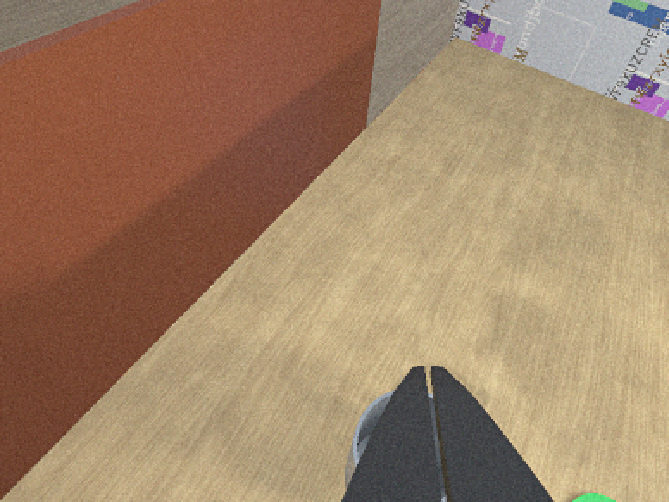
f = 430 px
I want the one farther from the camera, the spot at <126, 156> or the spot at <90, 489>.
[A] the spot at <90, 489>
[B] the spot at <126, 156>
[B] the spot at <126, 156>

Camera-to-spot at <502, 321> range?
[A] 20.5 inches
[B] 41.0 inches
[A] 20.5 inches

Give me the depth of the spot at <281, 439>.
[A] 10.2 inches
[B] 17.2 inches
[B] 17.2 inches

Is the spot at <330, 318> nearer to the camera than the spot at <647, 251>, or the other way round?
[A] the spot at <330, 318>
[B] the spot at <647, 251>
[A] the spot at <330, 318>

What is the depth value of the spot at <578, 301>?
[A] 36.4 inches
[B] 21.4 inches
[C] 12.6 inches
[B] 21.4 inches

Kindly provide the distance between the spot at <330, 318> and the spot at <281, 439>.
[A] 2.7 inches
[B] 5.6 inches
[B] 5.6 inches

